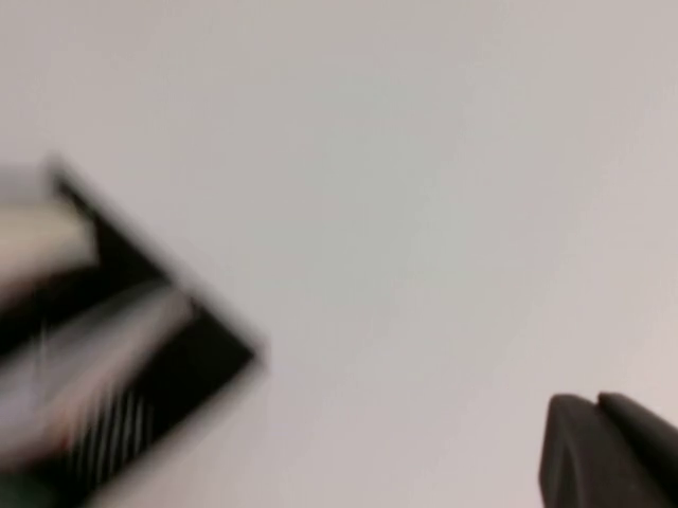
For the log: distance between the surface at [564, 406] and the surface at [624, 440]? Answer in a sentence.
The direct distance between the surface at [564, 406] and the surface at [624, 440] works out to 1.4 centimeters.

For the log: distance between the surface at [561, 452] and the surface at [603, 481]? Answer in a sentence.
The direct distance between the surface at [561, 452] and the surface at [603, 481] works out to 2.1 centimeters.

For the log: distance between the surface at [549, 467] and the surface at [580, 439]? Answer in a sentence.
The direct distance between the surface at [549, 467] and the surface at [580, 439] works out to 2.1 centimeters.

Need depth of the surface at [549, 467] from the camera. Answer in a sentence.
The photo places the surface at [549, 467] at a depth of 11.3 centimeters.

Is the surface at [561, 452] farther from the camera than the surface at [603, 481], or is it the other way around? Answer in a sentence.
As for the surface at [561, 452] and the surface at [603, 481], the farther away is the surface at [561, 452].

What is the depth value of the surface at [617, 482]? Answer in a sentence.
In camera coordinates, the surface at [617, 482] has a depth of 8.1 centimeters.

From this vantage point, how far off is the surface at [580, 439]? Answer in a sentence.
The surface at [580, 439] has a depth from the camera of 9.4 centimeters.

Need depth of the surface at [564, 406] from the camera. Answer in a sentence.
The estimated depth of the surface at [564, 406] from the camera is 10.6 centimeters.

